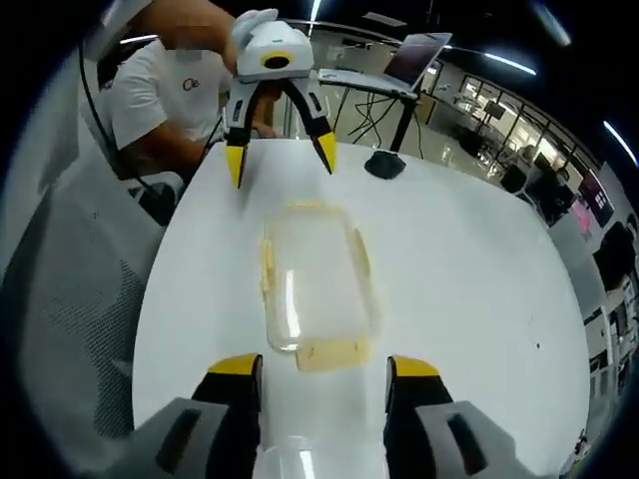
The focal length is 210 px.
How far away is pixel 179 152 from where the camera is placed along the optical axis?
0.447 metres

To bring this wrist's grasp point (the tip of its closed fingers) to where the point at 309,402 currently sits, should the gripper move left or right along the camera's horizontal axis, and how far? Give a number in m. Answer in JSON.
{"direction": "left", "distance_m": 0.021}

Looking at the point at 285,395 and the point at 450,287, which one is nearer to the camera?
the point at 285,395

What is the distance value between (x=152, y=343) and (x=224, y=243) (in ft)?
0.470

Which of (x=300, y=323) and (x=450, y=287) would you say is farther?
(x=450, y=287)

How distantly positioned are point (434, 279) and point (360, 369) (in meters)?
0.152

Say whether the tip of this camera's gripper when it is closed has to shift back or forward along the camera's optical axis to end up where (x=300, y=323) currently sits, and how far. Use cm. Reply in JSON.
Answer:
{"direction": "forward", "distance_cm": 6.3}

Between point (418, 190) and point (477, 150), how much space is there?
15.163ft

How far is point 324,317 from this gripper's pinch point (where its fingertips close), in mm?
71

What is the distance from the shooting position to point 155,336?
15.2 centimetres

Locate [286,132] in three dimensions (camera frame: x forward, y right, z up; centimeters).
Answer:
(152.2, -28.4, 101.3)

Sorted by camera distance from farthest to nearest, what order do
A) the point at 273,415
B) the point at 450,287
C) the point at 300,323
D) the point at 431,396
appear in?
the point at 450,287 > the point at 300,323 > the point at 273,415 > the point at 431,396

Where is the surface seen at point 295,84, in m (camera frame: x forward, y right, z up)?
(0.181, -0.029, 0.194)

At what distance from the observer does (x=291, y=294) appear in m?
0.207

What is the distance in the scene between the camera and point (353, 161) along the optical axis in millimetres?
386

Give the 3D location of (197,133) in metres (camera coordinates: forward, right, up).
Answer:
(0.524, -0.408, 0.401)

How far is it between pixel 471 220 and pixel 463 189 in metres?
0.135

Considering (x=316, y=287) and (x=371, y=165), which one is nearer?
(x=316, y=287)

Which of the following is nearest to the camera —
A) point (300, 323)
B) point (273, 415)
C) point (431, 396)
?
point (431, 396)

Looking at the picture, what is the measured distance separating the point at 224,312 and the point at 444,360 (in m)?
0.240

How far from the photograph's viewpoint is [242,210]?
0.869 feet

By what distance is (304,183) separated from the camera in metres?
0.317

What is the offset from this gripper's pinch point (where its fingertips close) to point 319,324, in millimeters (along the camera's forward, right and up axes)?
(65, -12, -12)

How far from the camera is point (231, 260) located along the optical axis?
21.8 cm

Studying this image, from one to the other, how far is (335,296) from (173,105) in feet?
2.172

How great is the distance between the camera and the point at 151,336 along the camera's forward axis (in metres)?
0.150

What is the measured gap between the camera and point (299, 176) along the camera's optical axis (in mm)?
326
